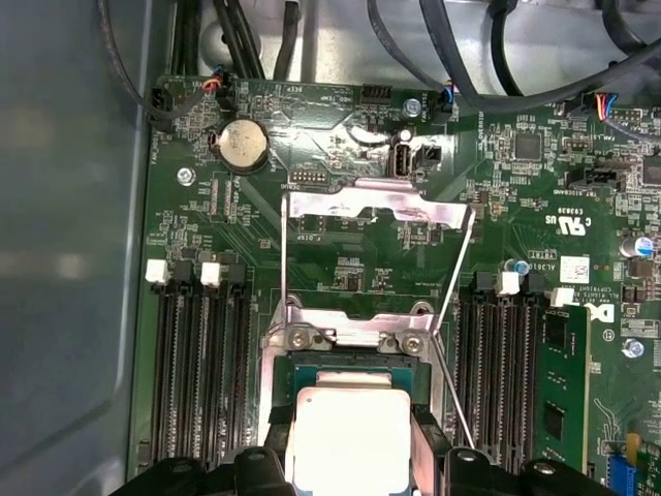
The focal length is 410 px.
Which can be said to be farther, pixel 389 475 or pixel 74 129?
pixel 389 475

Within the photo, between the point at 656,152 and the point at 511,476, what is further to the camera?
the point at 656,152

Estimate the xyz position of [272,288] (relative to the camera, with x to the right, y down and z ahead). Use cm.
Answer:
(-2.4, 1.5, 17.1)

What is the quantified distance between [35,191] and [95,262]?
0.125 feet

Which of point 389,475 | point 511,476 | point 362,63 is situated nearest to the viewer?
point 511,476

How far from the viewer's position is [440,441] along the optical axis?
0.12 meters

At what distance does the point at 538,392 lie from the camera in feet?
0.55

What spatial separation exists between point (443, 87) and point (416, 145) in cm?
2.8

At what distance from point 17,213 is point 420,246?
138mm

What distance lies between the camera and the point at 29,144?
0.10 meters

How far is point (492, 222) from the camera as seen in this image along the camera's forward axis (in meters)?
0.18

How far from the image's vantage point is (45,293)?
11.4 centimetres

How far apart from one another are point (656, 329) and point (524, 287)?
0.231 feet

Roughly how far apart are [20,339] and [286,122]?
0.400ft

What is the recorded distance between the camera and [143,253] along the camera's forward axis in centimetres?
17.0

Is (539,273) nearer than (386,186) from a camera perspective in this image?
No

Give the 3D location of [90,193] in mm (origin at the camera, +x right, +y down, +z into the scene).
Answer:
(-79, -19, 134)

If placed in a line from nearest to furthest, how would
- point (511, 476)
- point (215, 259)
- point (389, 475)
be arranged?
point (511, 476) → point (389, 475) → point (215, 259)

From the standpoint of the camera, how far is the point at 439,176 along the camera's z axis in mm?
176

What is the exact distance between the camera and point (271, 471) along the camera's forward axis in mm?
96

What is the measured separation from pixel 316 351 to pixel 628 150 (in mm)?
163

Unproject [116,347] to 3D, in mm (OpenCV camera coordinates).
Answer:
(-82, 37, 157)

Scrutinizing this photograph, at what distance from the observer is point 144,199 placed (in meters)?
0.17
